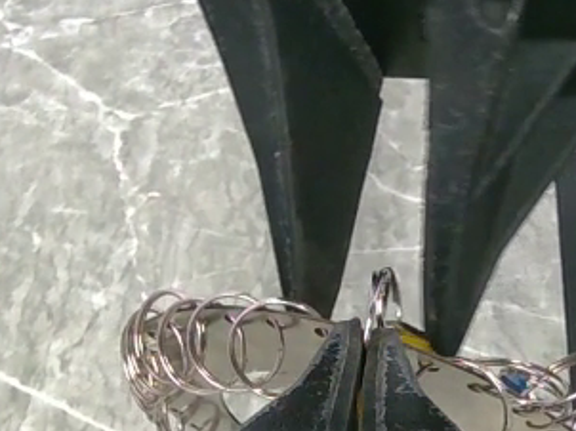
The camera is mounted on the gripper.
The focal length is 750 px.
**How far is pixel (281, 90) from where the picture was taken?**
16.3cm

**How far is pixel (401, 163) from where the picture was taken?**
51.6cm

**How far is pixel (271, 56) from where the picture was taken?**
16.1cm

**How far is pixel (203, 61) from where the picture was taken?**
63.0cm

**How far is pixel (487, 151) from where the picture was taken?**
14.7cm

